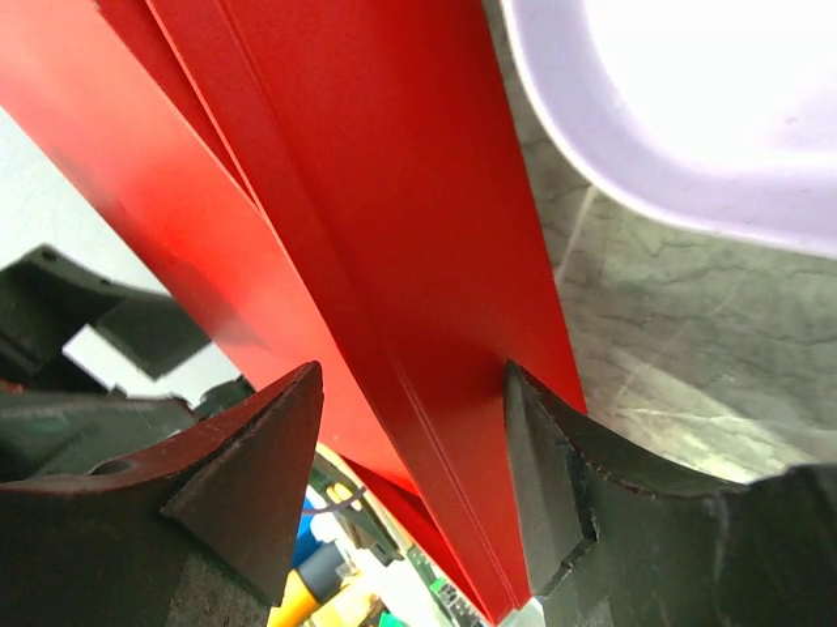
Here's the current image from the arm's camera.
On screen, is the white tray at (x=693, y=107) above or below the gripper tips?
above

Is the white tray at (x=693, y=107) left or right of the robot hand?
right

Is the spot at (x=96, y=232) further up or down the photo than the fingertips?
up

